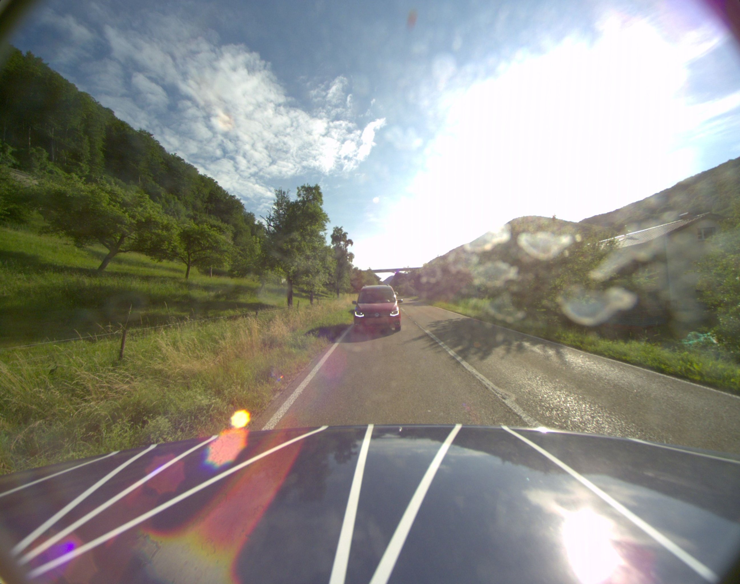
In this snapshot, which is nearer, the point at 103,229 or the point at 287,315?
the point at 287,315

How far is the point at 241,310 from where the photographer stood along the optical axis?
16183 millimetres

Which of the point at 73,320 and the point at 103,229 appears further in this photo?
the point at 103,229

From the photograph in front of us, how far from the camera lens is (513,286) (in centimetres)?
1532

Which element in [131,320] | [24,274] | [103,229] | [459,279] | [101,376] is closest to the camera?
[101,376]

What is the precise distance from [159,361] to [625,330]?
66.8ft

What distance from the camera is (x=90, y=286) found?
486 inches

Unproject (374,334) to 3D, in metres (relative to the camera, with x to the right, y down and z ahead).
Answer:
(0.11, 1.50, 9.94)

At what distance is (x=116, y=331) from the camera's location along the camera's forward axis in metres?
9.80

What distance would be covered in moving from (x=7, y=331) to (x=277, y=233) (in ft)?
32.6

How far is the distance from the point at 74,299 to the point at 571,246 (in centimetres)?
2416

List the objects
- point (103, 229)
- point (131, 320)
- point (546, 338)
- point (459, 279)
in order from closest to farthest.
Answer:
point (546, 338) → point (131, 320) → point (103, 229) → point (459, 279)

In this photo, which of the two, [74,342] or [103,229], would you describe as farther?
[103,229]

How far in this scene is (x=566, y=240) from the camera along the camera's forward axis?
14510 mm

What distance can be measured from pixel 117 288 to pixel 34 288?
2739 millimetres

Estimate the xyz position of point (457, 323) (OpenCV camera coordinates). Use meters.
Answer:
(4.03, 1.34, 12.18)

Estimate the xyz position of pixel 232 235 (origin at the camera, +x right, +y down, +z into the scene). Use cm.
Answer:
(-1823, -785, 3415)

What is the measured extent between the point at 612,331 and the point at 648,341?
1.63 meters

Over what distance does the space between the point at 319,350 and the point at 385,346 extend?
6.28 feet

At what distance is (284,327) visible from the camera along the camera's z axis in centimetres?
1094

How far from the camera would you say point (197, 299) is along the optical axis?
52.8ft

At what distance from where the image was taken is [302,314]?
46.0 ft

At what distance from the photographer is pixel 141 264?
28.3 meters
